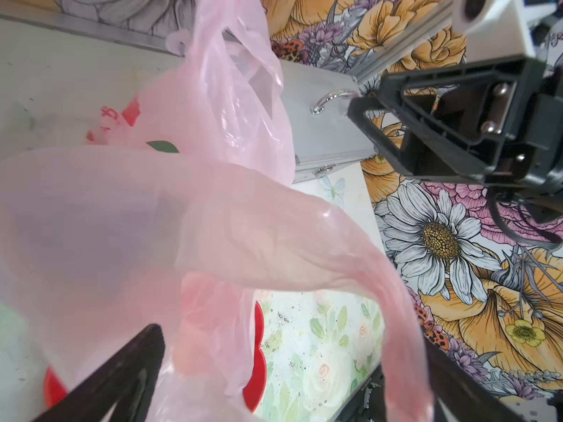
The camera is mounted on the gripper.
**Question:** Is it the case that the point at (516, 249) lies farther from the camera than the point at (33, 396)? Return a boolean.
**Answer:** True

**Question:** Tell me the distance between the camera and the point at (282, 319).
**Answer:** About 45.9 cm

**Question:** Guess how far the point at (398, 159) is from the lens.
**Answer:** About 17.9 cm

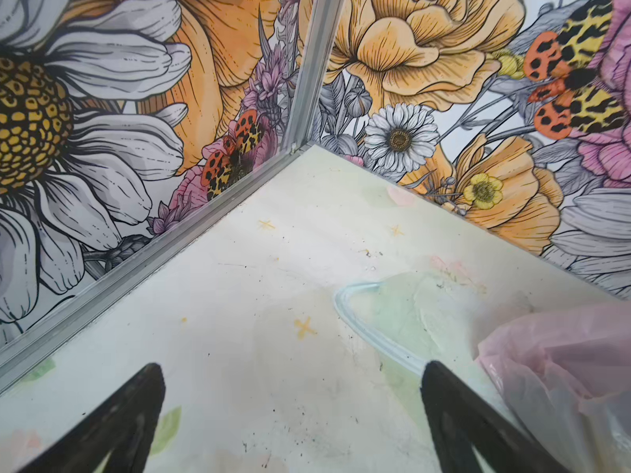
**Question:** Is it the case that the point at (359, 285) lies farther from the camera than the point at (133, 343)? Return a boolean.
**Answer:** True

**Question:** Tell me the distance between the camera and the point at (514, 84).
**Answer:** About 40.0 cm

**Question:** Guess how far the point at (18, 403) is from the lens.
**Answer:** About 16.5 cm

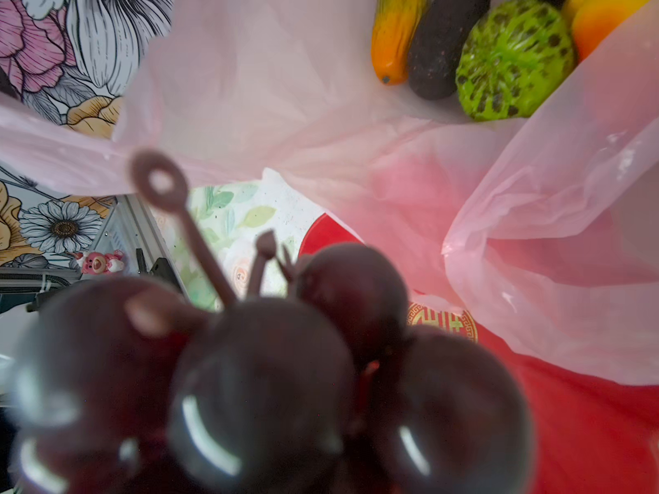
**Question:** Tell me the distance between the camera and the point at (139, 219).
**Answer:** About 49.9 cm

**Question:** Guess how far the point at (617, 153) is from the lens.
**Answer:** About 11.3 cm

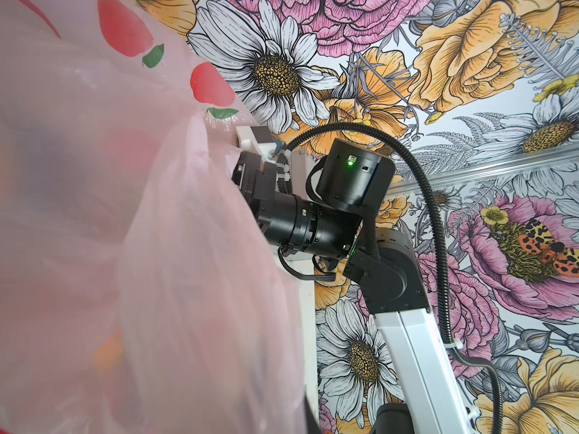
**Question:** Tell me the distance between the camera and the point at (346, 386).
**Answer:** About 79.1 cm

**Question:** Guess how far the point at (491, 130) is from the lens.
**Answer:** About 67.3 cm

